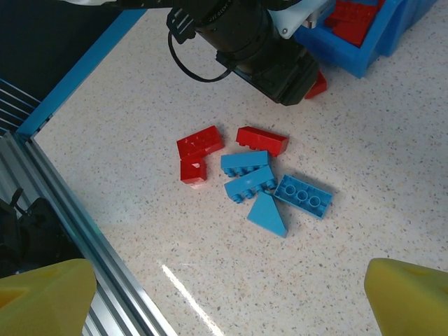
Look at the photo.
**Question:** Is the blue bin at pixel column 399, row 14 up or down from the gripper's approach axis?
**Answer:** up

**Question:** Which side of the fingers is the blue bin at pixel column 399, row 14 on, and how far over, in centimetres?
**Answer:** right by 18.9 centimetres

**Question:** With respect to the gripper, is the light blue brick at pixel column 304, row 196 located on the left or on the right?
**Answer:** right

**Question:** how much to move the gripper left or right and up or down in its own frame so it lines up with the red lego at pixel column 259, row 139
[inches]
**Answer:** right by 1.7 inches, down by 2.0 inches

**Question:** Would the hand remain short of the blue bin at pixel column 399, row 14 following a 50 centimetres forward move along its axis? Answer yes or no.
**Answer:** no

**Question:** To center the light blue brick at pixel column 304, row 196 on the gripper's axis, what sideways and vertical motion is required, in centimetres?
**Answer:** right by 9.4 centimetres, down by 10.4 centimetres

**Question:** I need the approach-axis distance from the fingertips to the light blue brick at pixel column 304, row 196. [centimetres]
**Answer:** 21.9 centimetres

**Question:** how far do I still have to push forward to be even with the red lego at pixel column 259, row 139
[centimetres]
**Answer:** 27.5 centimetres

